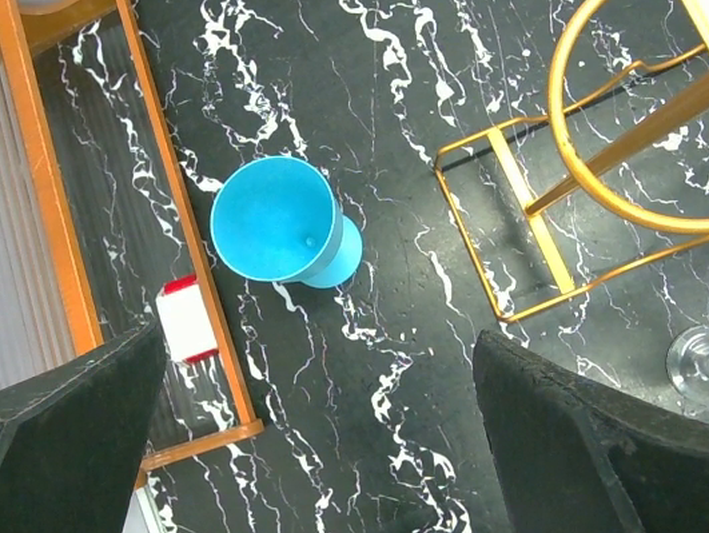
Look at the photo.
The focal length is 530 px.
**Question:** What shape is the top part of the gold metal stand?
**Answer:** It is a round ring.

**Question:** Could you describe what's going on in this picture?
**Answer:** A camera between two dark gripper fingers looks down at a black surface with white marble-like veins. A blue cup with a foot sits near the middle, with a gold metal stand on the right and a wooden-framed rack or tray on the left. A small white and red object lies by the wooden frame, and a clear round glass item is partly visible at the right edge.

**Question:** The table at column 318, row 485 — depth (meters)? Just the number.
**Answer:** 0.482

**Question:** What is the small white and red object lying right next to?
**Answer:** It is lying next to a strip of the wooden frame.

